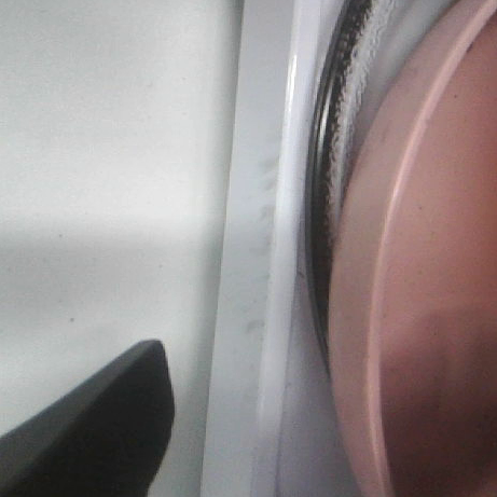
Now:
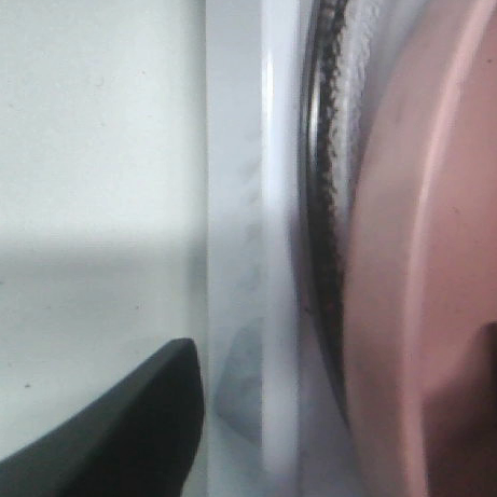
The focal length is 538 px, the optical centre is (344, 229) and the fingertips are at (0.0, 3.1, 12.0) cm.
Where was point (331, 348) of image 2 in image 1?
[318, 301]
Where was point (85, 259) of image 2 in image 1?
[125, 231]
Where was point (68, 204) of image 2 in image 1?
[116, 183]
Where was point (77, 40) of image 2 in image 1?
[135, 48]
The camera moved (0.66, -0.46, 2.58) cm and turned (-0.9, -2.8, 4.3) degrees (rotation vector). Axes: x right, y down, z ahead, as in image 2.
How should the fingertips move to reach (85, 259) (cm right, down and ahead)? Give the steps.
Match in image 1: (125, 231)
Lens distortion: small
Corrected for the turn = (125, 231) rotated by (0.9, 2.8, -4.3) degrees = (156, 238)
Disparity in x = 156 - 85 = 71 px
Pixels from centre = 156 - 344 = -188 px
Depth = (focal length · move right - pixels from centre · move ahead) / disparity = (538 · 0.66 - (-188) · 2.58) / 71 = (355.08 - (-485.04)) / 71 = 840.12 / 71 = 11.8 cm
Right of the camera = (x - centre x) · depth / focal length = (85 - 344) · 11.8 / 538 = -5.7 cm
Down from the camera = (y - centre y) · depth / focal length = (259 - 229) · 11.8 / 538 = 0.7 cm
Offset = (right, down, depth) - fingertips = (-5.7, 0.7, 11.8) - (0.0, 3.1, 12.0) = (-5.7, -2.4, -0.2) cm
Between the fingers? no
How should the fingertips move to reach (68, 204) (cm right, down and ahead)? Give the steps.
Match in image 1: (116, 183)
Lens distortion: small
Corrected for the turn = (116, 183) rotated by (0.9, 2.8, -4.3) degrees = (143, 191)
Disparity in x = 143 - 68 = 75 px
Pixels from centre = 143 - 344 = -201 px
Depth = (focal length · move right - pixels from centre · move ahead) / disparity = (538 · 0.66 - (-201) · 2.58) / 75 = (355.08 - (-518.58)) / 75 = 873.66 / 75 = 11.6 cm
Right of the camera = (x - centre x) · depth / focal length = (68 - 344) · 11.6 / 538 = -6.0 cm
Down from the camera = (y - centre y) · depth / focal length = (204 - 229) · 11.6 / 538 = -0.5 cm
Offset = (right, down, depth) - fingertips = (-6.0, -0.5, 11.6) - (0.0, 3.1, 12.0) = (-6.0, -3.6, -0.4) cm
Between the fingers? no
